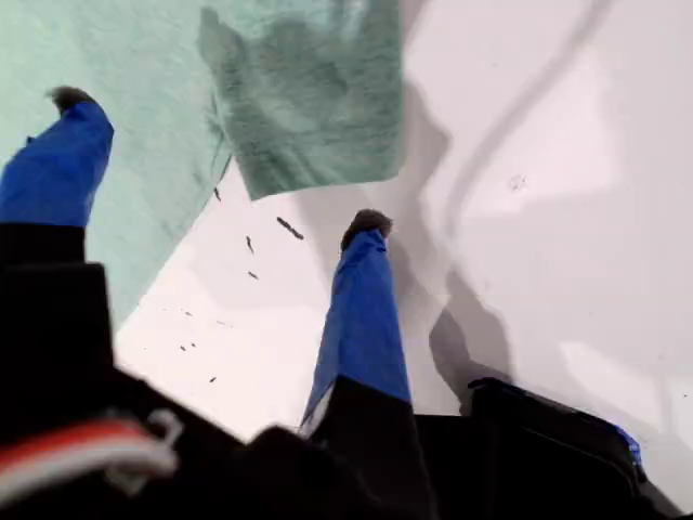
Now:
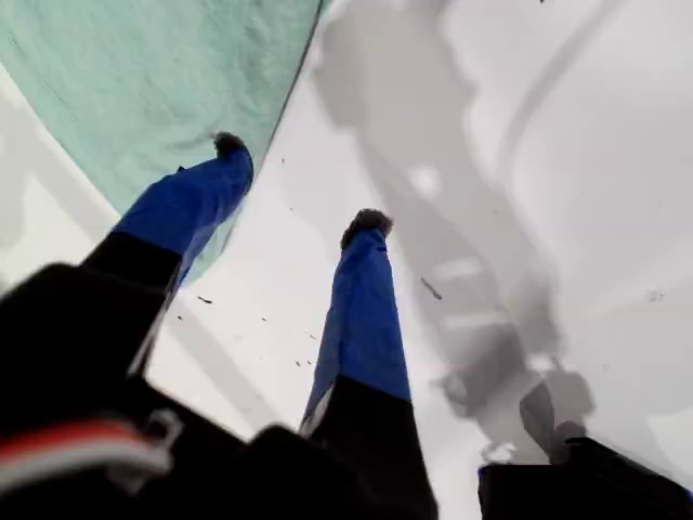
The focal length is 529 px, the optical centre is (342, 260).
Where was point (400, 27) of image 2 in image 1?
out of view
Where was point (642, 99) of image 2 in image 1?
out of view
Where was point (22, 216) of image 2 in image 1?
out of view
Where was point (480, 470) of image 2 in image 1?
hidden
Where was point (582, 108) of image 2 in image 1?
out of view
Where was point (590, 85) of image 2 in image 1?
out of view
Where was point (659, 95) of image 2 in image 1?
out of view
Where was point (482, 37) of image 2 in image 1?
out of view
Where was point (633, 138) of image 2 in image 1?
out of view
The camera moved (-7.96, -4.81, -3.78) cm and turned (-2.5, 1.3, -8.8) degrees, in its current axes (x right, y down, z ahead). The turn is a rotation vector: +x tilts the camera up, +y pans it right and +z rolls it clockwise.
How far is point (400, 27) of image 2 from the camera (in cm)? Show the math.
Same point in image 1: out of view, so can't triangulate
Depth by eye ≈ 21.7 cm
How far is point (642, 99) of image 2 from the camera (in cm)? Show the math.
Same point in image 1: out of view, so can't triangulate
Depth by eye ≈ 19.8 cm
